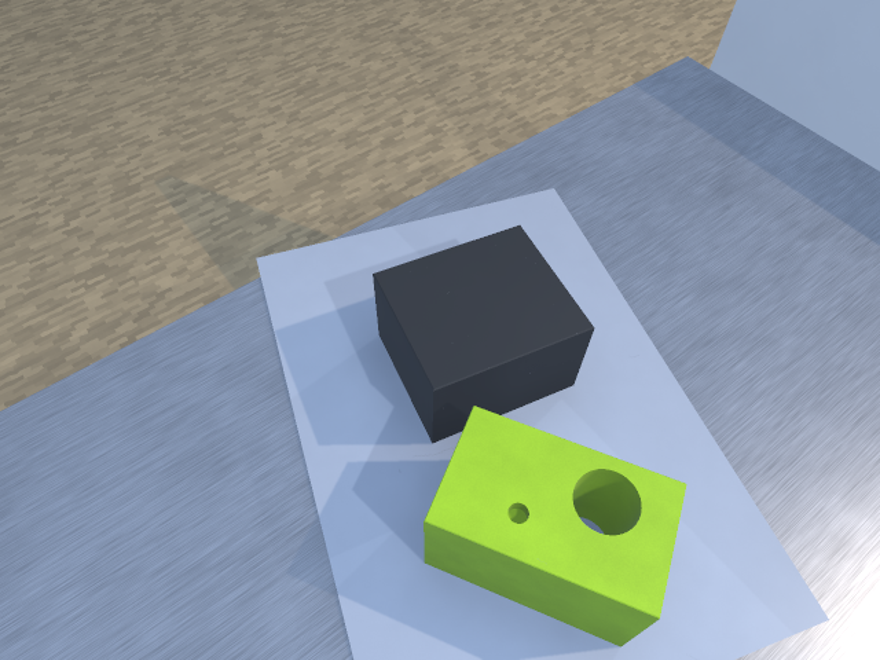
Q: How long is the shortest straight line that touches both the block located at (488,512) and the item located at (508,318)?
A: 0.019 meters
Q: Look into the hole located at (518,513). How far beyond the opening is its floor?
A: 0.008 meters
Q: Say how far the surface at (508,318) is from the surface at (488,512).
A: 0.125 meters
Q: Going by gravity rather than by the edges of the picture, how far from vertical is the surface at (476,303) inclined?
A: 90°
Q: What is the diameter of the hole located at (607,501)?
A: 0.035 meters
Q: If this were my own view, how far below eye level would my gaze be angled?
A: 55°
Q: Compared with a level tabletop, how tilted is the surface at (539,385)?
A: 90°
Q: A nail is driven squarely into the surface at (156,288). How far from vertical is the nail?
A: 0°
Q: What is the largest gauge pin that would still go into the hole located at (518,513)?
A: 0.011 meters
